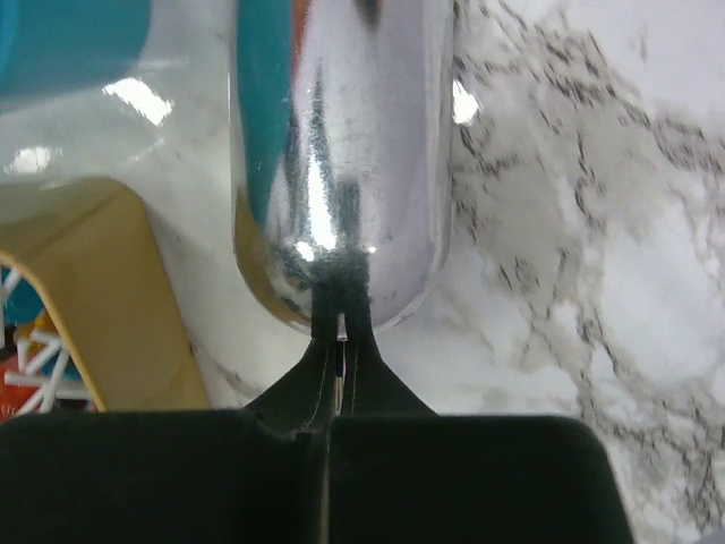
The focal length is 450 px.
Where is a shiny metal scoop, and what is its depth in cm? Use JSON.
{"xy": [343, 84], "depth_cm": 9.4}
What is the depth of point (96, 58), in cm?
10.9
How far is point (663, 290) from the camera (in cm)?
15.5
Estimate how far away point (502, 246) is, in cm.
14.5
